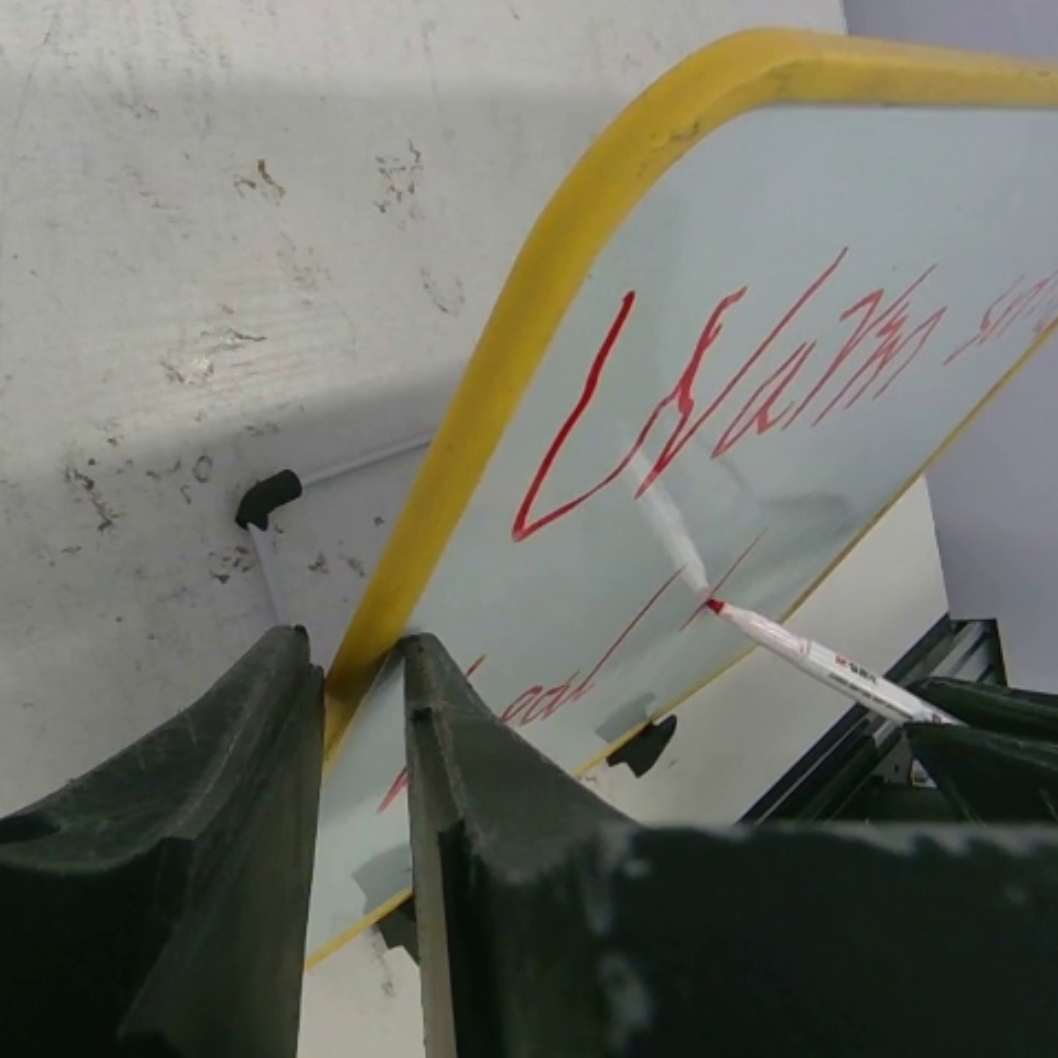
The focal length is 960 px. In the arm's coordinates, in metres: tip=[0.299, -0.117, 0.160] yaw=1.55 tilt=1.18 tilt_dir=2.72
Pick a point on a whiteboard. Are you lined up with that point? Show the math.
Whiteboard: at (832, 270)
Spot straight below the gripper: (356, 649)
Offset right in the image ≈ 0.053 m
Offset up in the image ≈ 0.061 m
Image right, in the arm's axes = (cos(yaw), sin(yaw)) = (cos(1.55), sin(1.55)) = (0.021, 1.000)
Image up, in the arm's axes = (-sin(yaw), cos(yaw)) = (-1.000, 0.021)
Move = offset right * image right + offset up * image up = 0.053 * (0.021, 1.000) + 0.061 * (-1.000, 0.021) = (-0.060, 0.054) m
Goal = tip + move = (0.299, -0.117) + (-0.060, 0.054) = (0.239, -0.063) m
Distance to move = sqrt((-0.060)^2 + 0.054^2) = 0.081 m
Lined up (within 0.02 m)? 0.081 >= 0.02, so no
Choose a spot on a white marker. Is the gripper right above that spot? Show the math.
White marker: at (825, 666)
Spot straight below the gripper: (356, 649)
Offset right in the image ≈ 0.205 m
Offset up in the image ≈ -0.001 m
Image right, in the arm's axes = (cos(yaw), sin(yaw)) = (cos(1.55), sin(1.55)) = (0.021, 1.000)
Image up, in the arm's axes = (-sin(yaw), cos(yaw)) = (-1.000, 0.021)
Move = offset right * image right + offset up * image up = 0.205 * (0.021, 1.000) + (-0.001) * (-1.000, 0.021) = (0.005, 0.205) m
Goal = tip + move = (0.299, -0.117) + (0.005, 0.205) = (0.304, 0.088) m
Distance to move = sqrt(0.005^2 + 0.205^2) = 0.205 m
Lined up (within 0.02 m)? 0.205 >= 0.02, so no
